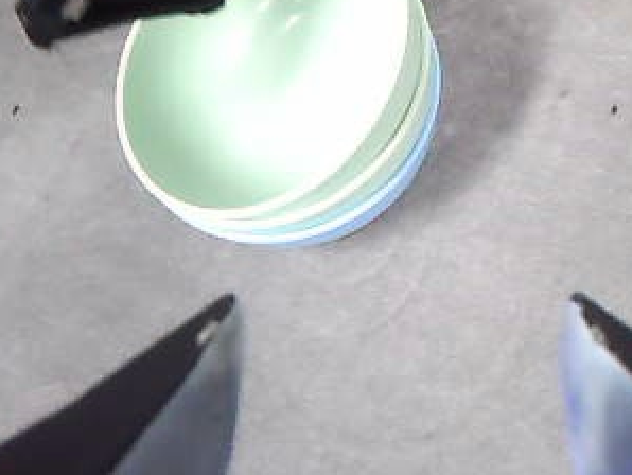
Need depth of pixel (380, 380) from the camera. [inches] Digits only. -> 16
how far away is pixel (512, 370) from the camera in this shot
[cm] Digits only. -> 39
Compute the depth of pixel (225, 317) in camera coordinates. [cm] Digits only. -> 12
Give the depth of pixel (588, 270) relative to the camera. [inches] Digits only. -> 16
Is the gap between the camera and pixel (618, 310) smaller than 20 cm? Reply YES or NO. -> NO.
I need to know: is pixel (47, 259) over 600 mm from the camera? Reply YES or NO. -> NO.
